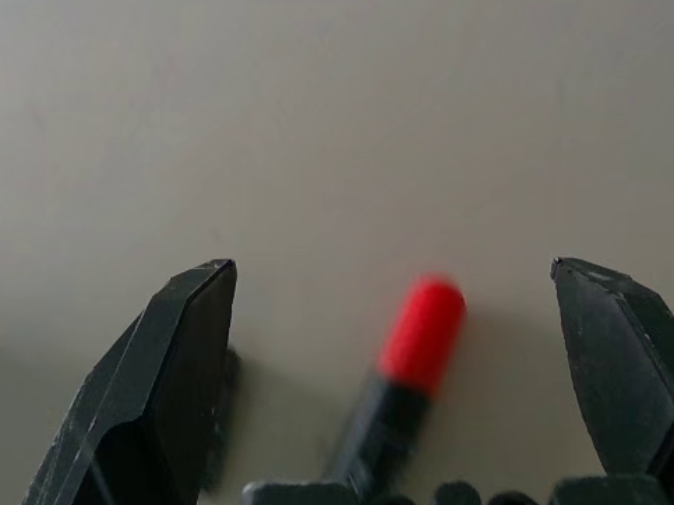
### Between point (x=270, y=334) and point (x=342, y=189), what's the distance?
Options: 4.3 inches | 2.1 inches
2.1 inches

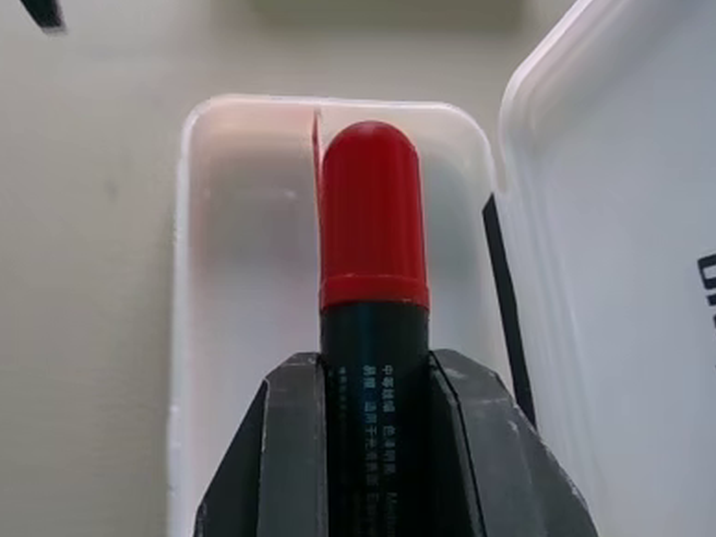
### Between point (x=45, y=305) and point (x=665, y=189), what's the distance?
Options: 3.8 inches | 6.1 inches
6.1 inches

